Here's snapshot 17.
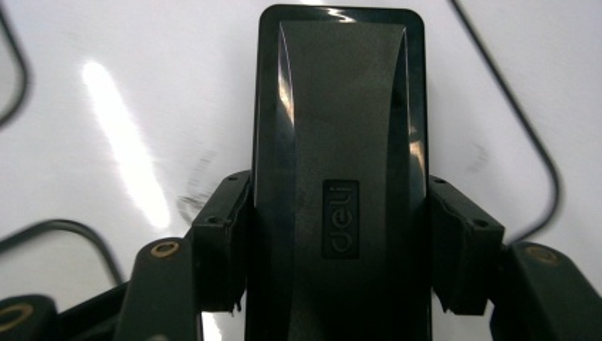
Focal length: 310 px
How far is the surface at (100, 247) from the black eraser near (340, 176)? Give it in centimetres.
About 8.9 cm
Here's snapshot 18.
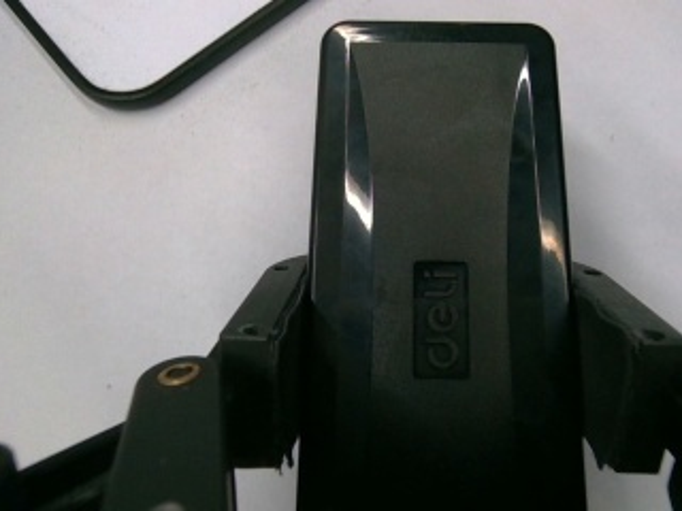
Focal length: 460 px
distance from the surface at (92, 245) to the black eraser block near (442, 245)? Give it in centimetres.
About 10.3 cm
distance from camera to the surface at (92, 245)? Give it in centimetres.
About 13.4 cm
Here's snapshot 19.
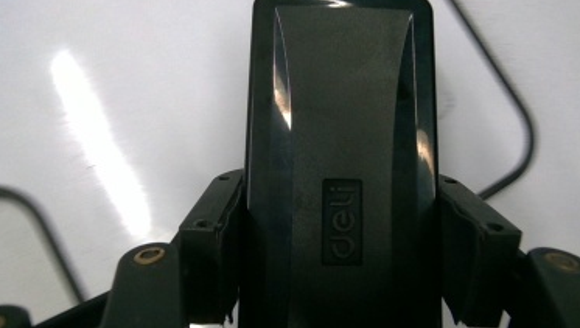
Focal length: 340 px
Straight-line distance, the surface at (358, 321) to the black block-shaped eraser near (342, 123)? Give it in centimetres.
About 4.2 cm
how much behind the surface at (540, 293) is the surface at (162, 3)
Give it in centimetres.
About 6.8 cm
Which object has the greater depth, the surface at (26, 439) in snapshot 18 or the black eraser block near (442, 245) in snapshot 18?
The surface at (26, 439) in snapshot 18
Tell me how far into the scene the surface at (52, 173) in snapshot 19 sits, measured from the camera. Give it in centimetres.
About 11.1 cm
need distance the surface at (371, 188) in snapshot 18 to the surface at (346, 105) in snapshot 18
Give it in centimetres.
About 1.6 cm
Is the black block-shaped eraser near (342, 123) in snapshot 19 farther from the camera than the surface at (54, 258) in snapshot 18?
No
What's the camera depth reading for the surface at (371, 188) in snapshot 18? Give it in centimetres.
About 7.9 cm
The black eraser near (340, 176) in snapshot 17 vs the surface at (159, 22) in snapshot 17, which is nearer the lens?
The black eraser near (340, 176) in snapshot 17
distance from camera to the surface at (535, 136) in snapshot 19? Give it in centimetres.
About 12.1 cm
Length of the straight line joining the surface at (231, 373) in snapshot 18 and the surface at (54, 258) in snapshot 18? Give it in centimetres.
About 9.7 cm
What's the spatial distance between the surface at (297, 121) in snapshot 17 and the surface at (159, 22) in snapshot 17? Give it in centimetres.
About 8.1 cm
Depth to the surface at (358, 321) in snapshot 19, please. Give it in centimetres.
About 6.9 cm
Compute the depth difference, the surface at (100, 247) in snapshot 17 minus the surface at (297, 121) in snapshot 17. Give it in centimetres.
About 3.0 cm
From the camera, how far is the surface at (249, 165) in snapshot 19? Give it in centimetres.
About 7.6 cm
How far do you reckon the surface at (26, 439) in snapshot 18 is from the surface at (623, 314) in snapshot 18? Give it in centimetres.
About 13.8 cm
